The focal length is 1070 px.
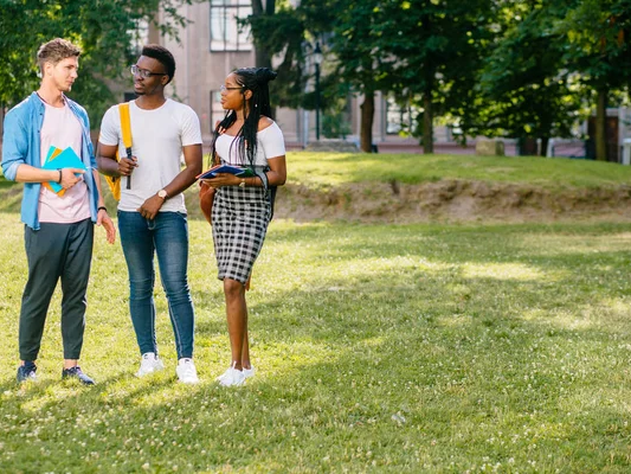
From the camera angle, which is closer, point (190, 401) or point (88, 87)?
point (190, 401)

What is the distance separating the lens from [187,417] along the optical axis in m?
6.34

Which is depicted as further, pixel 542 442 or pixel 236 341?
pixel 236 341

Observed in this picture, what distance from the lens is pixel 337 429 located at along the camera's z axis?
6.18 m

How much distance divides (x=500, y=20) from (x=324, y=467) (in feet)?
104

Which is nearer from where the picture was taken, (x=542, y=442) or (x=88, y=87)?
(x=542, y=442)

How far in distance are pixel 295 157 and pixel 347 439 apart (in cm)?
1961

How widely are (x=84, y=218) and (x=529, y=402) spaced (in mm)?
3127

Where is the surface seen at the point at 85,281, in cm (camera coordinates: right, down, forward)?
(-151, 29, 705)

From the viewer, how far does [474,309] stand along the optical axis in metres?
10.7

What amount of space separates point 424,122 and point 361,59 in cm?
305

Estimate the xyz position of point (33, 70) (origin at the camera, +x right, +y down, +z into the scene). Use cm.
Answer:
(-927, -547, 3517)

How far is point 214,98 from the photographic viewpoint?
53.7 meters

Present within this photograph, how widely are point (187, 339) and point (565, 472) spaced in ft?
9.46

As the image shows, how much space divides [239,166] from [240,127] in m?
0.28

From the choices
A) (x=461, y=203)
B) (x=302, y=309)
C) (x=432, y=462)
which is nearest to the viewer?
(x=432, y=462)

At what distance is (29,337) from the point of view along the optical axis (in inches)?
278

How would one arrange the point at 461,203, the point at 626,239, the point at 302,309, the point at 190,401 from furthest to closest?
1. the point at 461,203
2. the point at 626,239
3. the point at 302,309
4. the point at 190,401

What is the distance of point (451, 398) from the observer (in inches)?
274

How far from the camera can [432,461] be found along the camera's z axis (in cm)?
562

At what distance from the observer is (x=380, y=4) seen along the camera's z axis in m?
34.3

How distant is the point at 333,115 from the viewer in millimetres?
47942

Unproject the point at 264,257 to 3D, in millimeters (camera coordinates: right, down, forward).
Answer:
(-710, 289, 14934)
